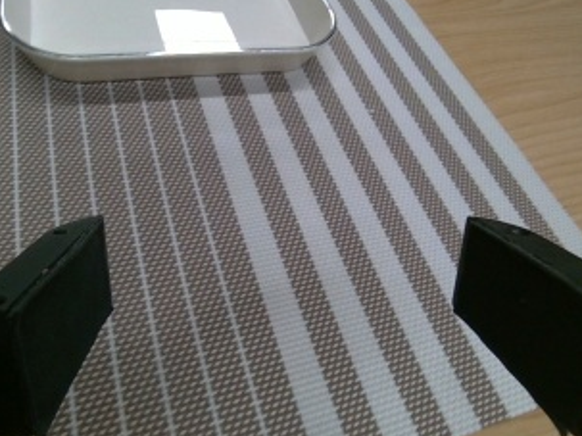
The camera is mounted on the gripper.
[INFO] nearer item, the striped placemat seen at (241, 271) vs the white tray seen at (166, 27): The striped placemat
[INFO] the surface at (108, 346) distance to camera: 0.121 m
[INFO] true distance the striped placemat seen at (241, 271) to the white tray seen at (166, 27): 0.134 m
[INFO] viewer distance to the surface at (419, 312): 0.156 m
[INFO] the surface at (54, 210) z distance from camera: 0.138 m
